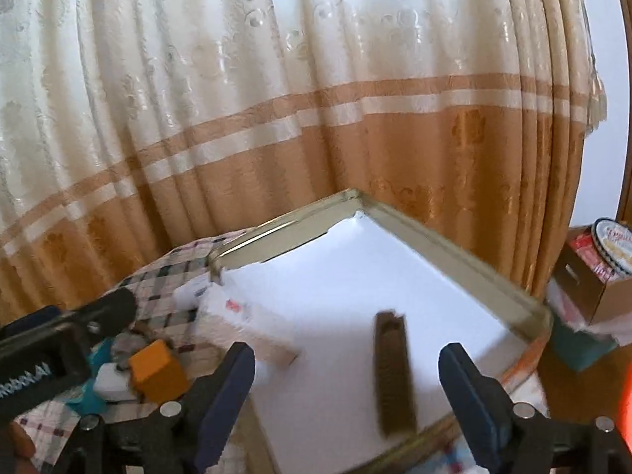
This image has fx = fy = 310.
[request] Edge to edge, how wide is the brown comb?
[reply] 25 mm.
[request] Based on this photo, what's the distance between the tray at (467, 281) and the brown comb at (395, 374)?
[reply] 102 mm.
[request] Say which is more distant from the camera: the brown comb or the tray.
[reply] The tray.
